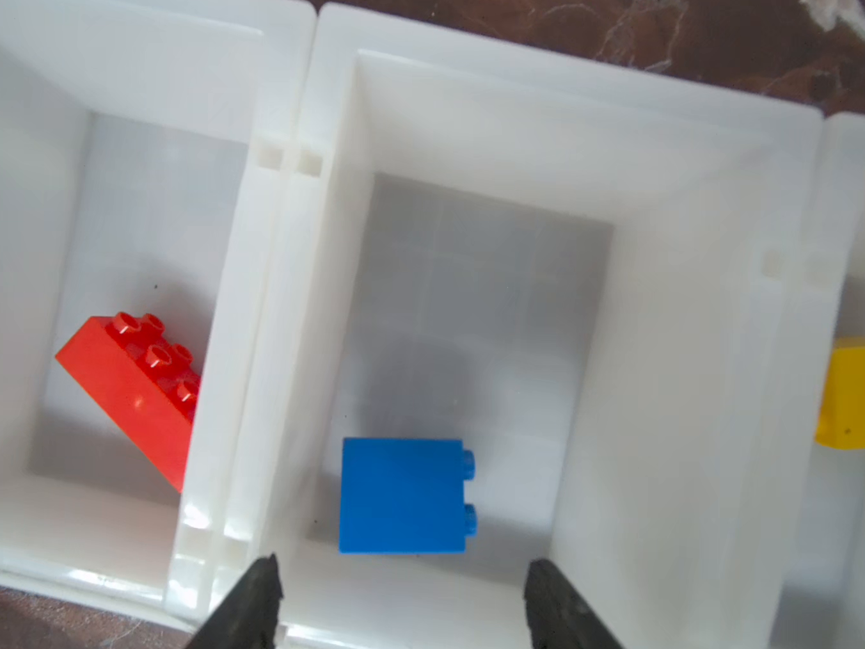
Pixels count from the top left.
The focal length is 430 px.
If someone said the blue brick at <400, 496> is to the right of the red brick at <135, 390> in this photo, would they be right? yes
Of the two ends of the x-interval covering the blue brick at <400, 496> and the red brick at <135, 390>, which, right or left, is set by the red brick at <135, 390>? left
